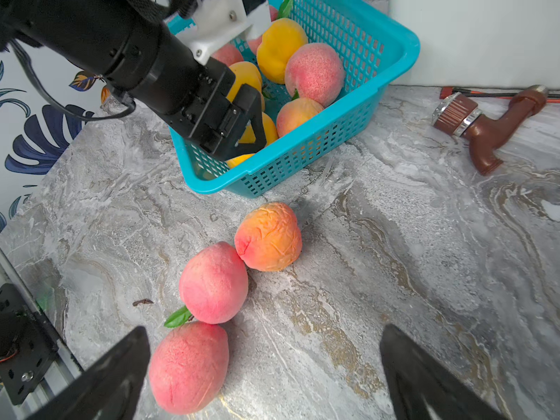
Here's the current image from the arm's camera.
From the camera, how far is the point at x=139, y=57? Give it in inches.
Estimated at 6.5 in.
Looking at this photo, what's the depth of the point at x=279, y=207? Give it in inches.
That's 9.9 in.
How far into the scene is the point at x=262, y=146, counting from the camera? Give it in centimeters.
It's 27.4 cm away.
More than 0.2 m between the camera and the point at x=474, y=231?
yes
